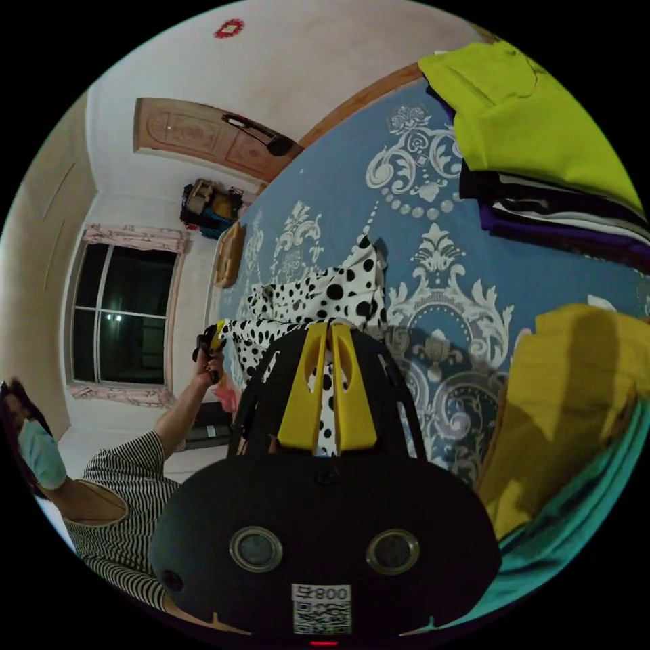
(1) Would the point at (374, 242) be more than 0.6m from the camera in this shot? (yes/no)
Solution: no
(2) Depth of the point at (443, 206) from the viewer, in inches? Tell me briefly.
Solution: Seen from the camera, the point at (443, 206) lies at a depth of 8.0in.
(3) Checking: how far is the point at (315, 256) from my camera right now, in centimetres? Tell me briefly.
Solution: The camera sees the point at (315, 256) at a depth of 42.3cm.
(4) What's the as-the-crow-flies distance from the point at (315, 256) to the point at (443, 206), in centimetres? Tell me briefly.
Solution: From the point at (315, 256) to the point at (443, 206) it is 29.1cm.
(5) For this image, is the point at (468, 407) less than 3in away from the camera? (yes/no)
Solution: no
